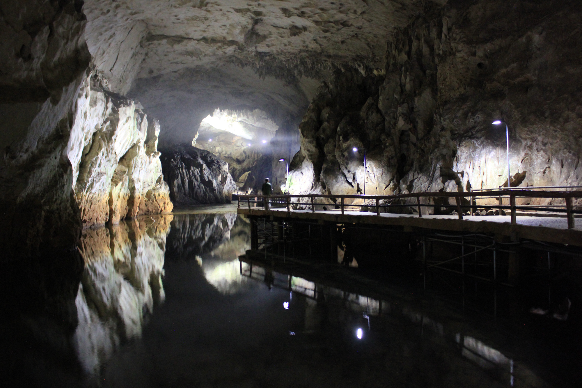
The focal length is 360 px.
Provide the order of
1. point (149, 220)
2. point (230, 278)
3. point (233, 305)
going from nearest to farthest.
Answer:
1. point (233, 305)
2. point (230, 278)
3. point (149, 220)

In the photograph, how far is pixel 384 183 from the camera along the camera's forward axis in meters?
15.9

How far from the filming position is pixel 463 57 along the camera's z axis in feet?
38.1

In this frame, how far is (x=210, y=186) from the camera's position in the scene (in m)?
38.8

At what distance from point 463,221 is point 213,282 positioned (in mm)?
5929

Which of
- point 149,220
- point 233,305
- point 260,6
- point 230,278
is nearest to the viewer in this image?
point 233,305

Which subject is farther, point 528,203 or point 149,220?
point 149,220

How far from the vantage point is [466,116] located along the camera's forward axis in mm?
11406

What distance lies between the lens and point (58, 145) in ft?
34.9

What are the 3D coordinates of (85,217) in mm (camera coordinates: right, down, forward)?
(-9920, 1139, 17297)

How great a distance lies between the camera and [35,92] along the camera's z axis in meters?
9.12

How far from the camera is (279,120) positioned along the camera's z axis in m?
30.3

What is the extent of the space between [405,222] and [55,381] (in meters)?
7.52

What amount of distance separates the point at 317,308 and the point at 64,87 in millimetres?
9143

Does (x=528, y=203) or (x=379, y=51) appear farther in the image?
(x=379, y=51)

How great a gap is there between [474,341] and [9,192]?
36.4 ft

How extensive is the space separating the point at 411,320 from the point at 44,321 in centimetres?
634

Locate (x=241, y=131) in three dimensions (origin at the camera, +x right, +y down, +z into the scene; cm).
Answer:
(-566, -713, 4059)

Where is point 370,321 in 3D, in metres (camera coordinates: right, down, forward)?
(1.33, 2.14, 6.01)

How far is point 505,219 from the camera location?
7762 millimetres

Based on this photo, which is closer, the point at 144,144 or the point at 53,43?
the point at 53,43

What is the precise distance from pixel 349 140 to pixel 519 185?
895 centimetres

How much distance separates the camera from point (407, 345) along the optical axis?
16.7 ft
